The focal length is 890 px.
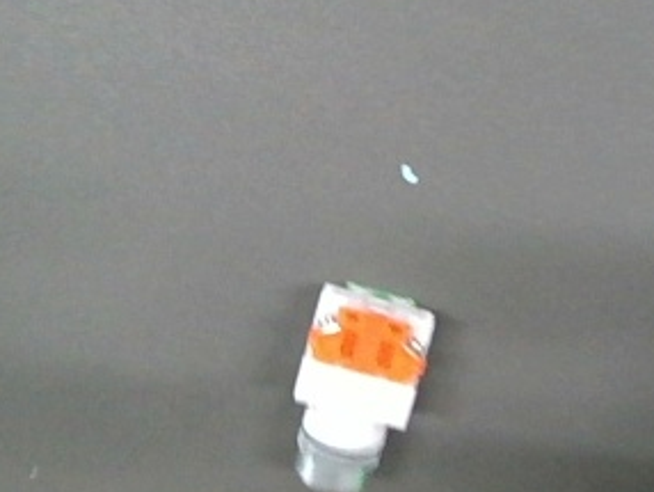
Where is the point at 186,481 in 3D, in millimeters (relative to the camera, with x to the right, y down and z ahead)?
(-49, 84, 321)

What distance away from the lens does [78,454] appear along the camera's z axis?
323 mm

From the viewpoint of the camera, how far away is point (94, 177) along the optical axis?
0.30m

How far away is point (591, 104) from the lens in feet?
0.91

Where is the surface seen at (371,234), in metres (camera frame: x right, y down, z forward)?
(0.015, -0.004, 0.294)

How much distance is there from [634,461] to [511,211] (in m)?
0.10

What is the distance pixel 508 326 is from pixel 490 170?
5.3 cm

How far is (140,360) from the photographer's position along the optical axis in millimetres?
313

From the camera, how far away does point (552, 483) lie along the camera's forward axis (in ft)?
1.00

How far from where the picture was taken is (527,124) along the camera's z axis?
28.0 cm

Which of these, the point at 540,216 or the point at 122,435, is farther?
the point at 122,435

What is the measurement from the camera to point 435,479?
1.017 ft

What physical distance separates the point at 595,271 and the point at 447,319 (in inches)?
2.06

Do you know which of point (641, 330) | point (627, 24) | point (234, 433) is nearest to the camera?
point (627, 24)

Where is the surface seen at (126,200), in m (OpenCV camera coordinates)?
(-0.064, -0.015, 0.301)

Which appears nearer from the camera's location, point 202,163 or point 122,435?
point 202,163

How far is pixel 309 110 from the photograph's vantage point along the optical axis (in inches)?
11.32

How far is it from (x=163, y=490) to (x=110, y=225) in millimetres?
97

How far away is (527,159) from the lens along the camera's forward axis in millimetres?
282

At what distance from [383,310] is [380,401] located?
29 mm

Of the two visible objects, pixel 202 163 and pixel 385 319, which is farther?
pixel 202 163

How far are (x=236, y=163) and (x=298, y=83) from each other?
33mm

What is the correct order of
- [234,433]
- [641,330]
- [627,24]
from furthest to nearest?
[234,433]
[641,330]
[627,24]
